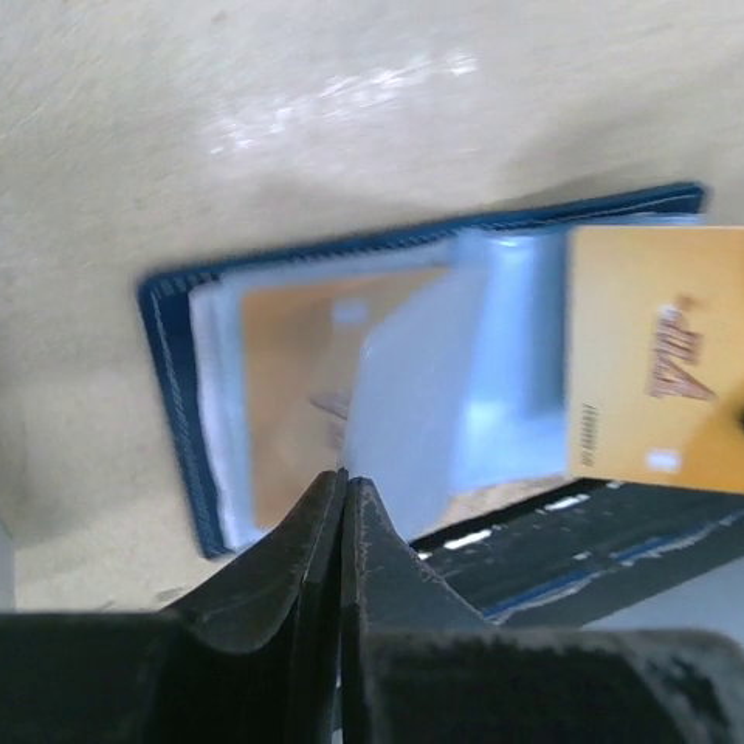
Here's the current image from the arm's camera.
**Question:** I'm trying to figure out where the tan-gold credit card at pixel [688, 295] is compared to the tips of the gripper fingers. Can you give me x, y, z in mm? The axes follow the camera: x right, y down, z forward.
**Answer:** (83, -44, 14)

